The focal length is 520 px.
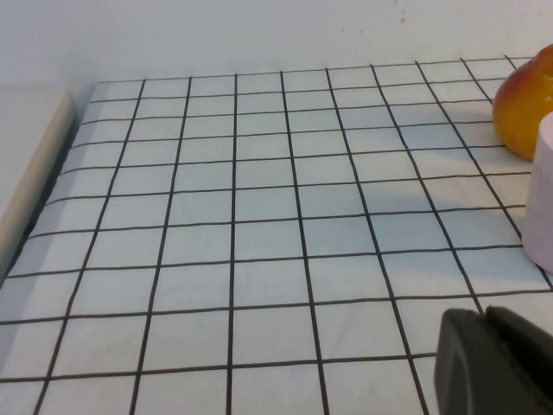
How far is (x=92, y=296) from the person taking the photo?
32.2 centimetres

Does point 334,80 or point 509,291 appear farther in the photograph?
point 334,80

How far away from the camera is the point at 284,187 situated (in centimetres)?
40.2

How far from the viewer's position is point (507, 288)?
318 millimetres

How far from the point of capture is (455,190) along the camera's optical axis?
15.45 inches

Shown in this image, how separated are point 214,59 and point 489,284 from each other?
35.5 cm

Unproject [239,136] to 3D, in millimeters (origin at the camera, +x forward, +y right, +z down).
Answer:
(458, -34, -67)

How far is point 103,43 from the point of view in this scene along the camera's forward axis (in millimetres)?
523

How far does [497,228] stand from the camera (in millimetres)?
359

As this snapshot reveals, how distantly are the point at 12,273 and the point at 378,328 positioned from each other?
0.761ft

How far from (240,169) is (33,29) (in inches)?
10.40

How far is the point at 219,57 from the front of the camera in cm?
54.1

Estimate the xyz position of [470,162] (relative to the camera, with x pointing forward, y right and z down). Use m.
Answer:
(0.420, 0.153, -0.040)

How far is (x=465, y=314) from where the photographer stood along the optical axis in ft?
0.357

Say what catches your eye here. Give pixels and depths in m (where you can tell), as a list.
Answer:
- fruit (526, 104): 0.390 m
- cup (543, 194)

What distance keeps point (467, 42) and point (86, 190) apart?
1.336ft

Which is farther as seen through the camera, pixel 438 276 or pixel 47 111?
pixel 47 111

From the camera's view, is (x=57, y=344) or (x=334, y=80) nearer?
(x=57, y=344)
